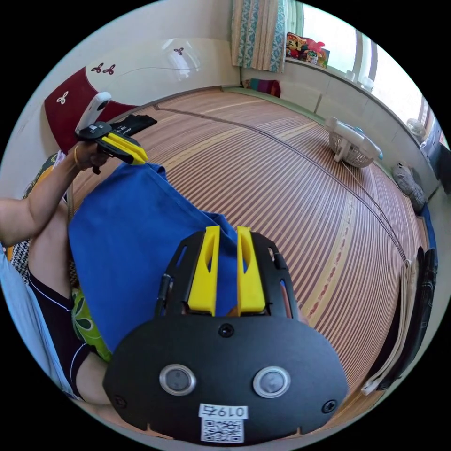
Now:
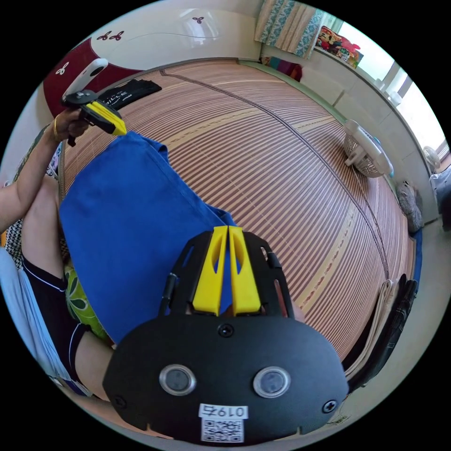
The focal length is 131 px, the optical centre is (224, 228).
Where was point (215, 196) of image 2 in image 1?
[211, 203]
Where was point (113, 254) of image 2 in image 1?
[116, 265]
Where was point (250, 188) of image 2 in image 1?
[243, 192]
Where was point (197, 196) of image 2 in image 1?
[193, 205]
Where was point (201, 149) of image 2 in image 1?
[195, 167]
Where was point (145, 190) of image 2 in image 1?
[147, 205]
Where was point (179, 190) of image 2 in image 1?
[175, 201]
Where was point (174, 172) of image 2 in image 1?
[171, 187]
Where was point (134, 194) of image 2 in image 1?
[137, 209]
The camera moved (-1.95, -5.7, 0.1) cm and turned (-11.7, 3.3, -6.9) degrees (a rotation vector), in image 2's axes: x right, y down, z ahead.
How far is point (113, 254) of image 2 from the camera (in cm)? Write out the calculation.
Same point in image 1: (116, 265)
Lens distortion: too large to triangulate
Depth by eye ≈ 24.7 cm
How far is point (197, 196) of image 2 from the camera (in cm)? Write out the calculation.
Same point in image 1: (193, 205)
Lens distortion: small
With the camera's turn undone = (193, 205) rotated by (11.7, -3.3, 6.9) degrees = (188, 171)
Parallax in y = 171 - 196 = -25 px
Pixels from centre = 171 - 228 = -57 px
Depth = (focal length × move down - pixels from centre × move ahead) / parallax = (131 × (-5.7) - (-57) × 0.1) / (-25) = (-746.7 - (-5.7)) / (-25) = -741 / (-25) = 29.6 cm
